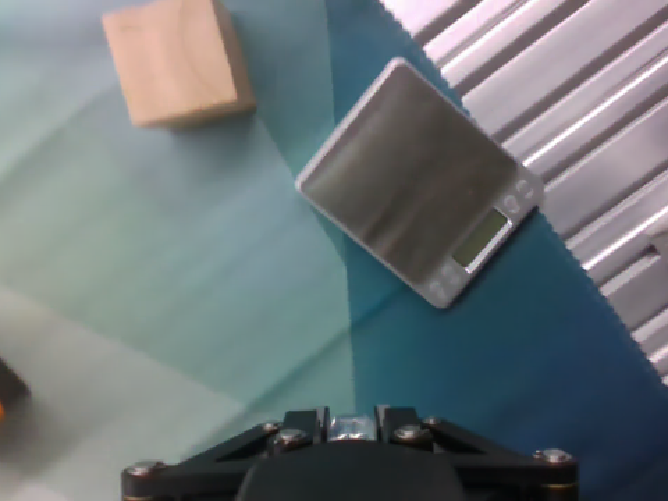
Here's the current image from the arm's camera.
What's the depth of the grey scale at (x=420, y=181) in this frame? 389 mm
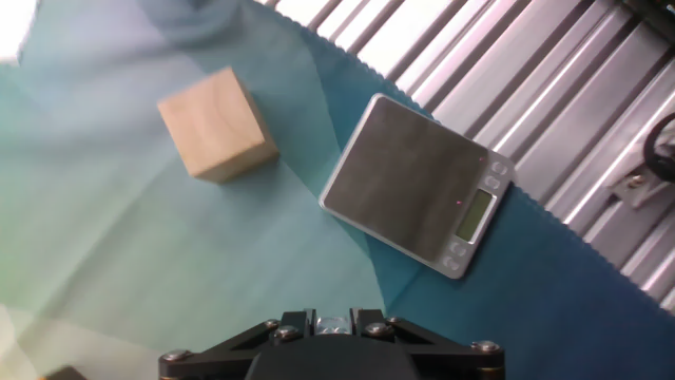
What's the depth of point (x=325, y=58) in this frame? 386 mm
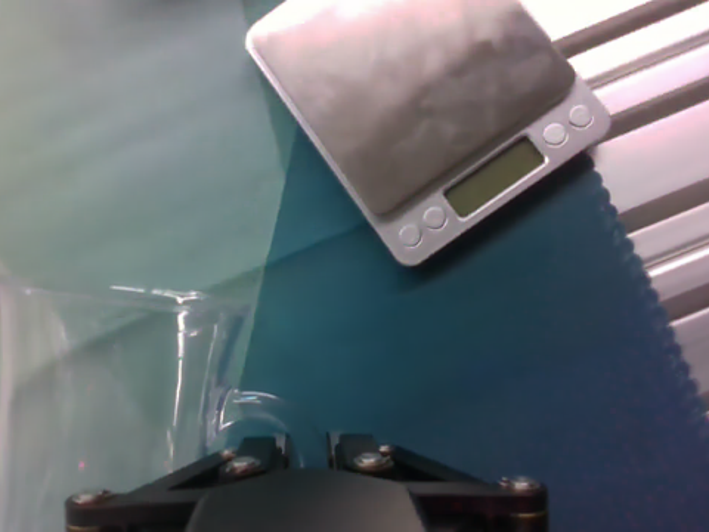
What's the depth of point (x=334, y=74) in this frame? 283 mm
